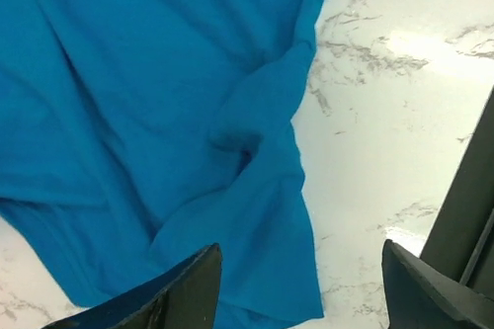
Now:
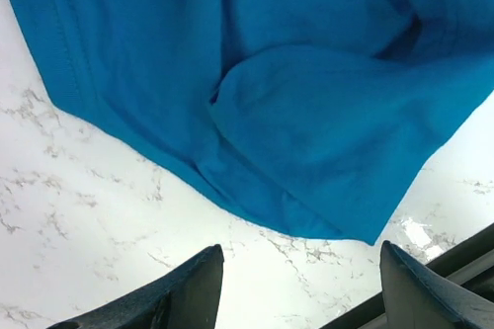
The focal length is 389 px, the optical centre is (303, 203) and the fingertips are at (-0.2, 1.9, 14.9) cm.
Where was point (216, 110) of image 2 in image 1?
[152, 264]
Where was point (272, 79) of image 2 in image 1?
[181, 230]
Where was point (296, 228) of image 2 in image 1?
[256, 326]
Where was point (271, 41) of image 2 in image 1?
[173, 208]
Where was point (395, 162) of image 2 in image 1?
[283, 242]
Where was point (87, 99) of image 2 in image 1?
[88, 293]
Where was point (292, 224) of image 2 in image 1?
[251, 324]
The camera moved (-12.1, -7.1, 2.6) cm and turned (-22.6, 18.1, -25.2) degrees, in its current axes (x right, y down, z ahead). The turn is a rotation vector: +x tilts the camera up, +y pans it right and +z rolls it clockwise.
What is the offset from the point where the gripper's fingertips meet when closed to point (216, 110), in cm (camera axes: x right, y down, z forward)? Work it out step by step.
In image 1: (152, 264)
Lens distortion: small
With the camera's turn undone = (152, 264) rotated by (22.6, -18.1, 25.2) degrees = (-5, -16)
Disparity in x = -5 - 216 = -221 px
Pixels from centre = -5 - 303 = -308 px
Depth = (focal length * move right - pixels from centre * move ahead) / disparity = (389 * (-12.1) - (-308) * 2.6) / (-221) = (-4706.9 - (-800.8)) / (-221) = -3906.1 / (-221) = 17.7 cm
Right of the camera = (x - centre x) * depth / focal length = (216 - 303) * 17.7 / 389 = -4.0 cm
Down from the camera = (y - centre y) * depth / focal length = (110 - 203) * 17.7 / 389 = -4.2 cm
Offset = (right, down, depth) - fingertips = (-4.0, -4.2, 17.7) - (-0.2, 1.9, 14.9) = (-3.8, -6.1, 2.8) cm
Would the fingertips close on that exact spot? no
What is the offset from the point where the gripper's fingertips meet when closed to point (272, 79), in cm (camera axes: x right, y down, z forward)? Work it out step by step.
In image 1: (181, 230)
Lens distortion: small
With the camera's turn undone = (181, 230) rotated by (22.6, -18.1, 25.2) degrees = (48, -38)
Disparity in x = 48 - 272 = -224 px
Pixels from centre = 48 - 303 = -255 px
Depth = (focal length * move right - pixels from centre * move ahead) / disparity = (389 * (-12.1) - (-255) * 2.6) / (-224) = (-4706.9 - (-663)) / (-224) = -4043.9 / (-224) = 18.1 cm
Right of the camera = (x - centre x) * depth / focal length = (272 - 303) * 18.1 / 389 = -1.4 cm
Down from the camera = (y - centre y) * depth / focal length = (79 - 203) * 18.1 / 389 = -5.8 cm
Offset = (right, down, depth) - fingertips = (-1.4, -5.8, 18.1) - (-0.2, 1.9, 14.9) = (-1.2, -7.7, 3.2) cm
Would the fingertips close on that exact spot? no
